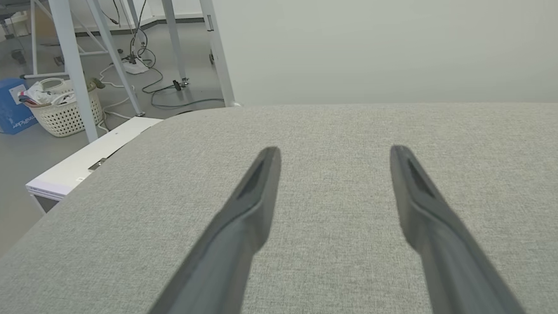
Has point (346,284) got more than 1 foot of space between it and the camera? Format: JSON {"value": false}
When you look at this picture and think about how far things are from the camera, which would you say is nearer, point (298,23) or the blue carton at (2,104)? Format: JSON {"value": "point (298,23)"}
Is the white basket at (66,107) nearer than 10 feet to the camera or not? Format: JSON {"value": true}
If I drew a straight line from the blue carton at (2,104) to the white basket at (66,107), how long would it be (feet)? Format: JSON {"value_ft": 1.1}
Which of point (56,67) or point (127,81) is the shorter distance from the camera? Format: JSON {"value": "point (127,81)"}
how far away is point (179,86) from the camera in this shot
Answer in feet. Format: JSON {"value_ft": 5.4}
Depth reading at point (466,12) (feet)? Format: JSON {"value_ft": 1.7}
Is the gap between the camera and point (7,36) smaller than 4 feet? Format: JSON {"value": false}
